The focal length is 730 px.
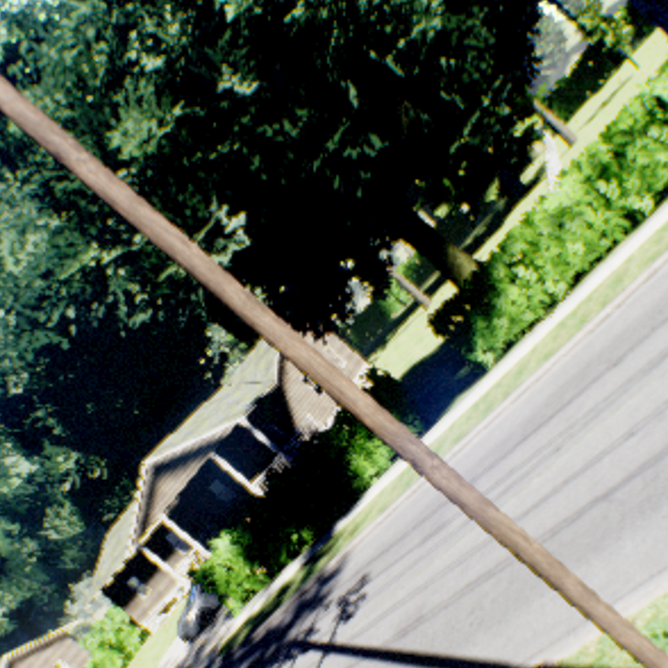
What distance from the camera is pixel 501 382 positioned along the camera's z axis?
16920mm

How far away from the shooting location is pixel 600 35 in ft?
157

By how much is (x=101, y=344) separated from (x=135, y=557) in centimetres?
1811

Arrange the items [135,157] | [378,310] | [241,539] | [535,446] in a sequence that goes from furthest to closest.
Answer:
[378,310] > [241,539] > [135,157] > [535,446]

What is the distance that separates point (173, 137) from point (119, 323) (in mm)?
4079

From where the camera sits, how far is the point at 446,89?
15.6 meters

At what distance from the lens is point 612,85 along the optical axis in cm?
5860

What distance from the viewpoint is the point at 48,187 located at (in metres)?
16.0

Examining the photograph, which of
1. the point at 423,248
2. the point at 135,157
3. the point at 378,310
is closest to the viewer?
the point at 135,157

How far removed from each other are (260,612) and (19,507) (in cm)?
6307

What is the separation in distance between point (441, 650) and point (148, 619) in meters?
41.0

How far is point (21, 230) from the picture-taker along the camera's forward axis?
53596mm

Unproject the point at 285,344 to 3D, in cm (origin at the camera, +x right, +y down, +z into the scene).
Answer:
(-34, 10, 499)

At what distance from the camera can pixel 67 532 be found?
58.8 m

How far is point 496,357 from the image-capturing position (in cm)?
1925

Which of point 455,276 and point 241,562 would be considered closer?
point 455,276

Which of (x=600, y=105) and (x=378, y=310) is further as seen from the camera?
(x=378, y=310)

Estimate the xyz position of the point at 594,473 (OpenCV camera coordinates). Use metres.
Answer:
(3.38, 1.88, 9.40)

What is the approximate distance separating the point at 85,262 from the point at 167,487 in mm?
21626

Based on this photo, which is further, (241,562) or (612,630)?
(241,562)

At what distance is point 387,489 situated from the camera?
60.5 ft

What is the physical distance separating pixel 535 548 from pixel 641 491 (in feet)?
12.0

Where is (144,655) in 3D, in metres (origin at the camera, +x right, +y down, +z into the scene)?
(-11.14, 18.84, 39.69)
